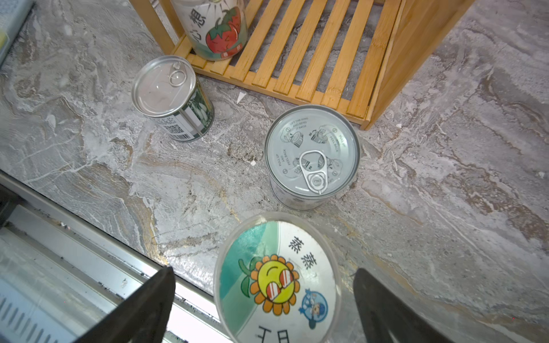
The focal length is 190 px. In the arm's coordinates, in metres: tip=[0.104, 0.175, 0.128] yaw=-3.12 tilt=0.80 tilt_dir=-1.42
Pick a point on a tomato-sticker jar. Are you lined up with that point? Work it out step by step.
Tomato-sticker jar: at (212, 19)
Spot straight below the gripper: (271, 268)
Error right in the picture ≈ -0.066 m
Error up in the picture ≈ 0.235 m
Picture right, in the arm's axes = (cos(yaw), sin(yaw)) = (cos(-3.12), sin(-3.12)) = (-1.000, -0.022)
Picture up, in the arm's axes = (-sin(yaw), cos(yaw)) = (0.022, -1.000)
Move = error right * picture right + error up * picture up = -0.066 * (-1.000, -0.022) + 0.235 * (0.022, -1.000) = (0.071, -0.234) m
Goal = tip + move = (0.104, 0.175) + (0.071, -0.234) = (0.175, -0.059) m
Distance to move = sqrt(0.071^2 + (-0.234)^2) = 0.245 m
Lined up (within 0.02 m)? 0.245 >= 0.02, so no
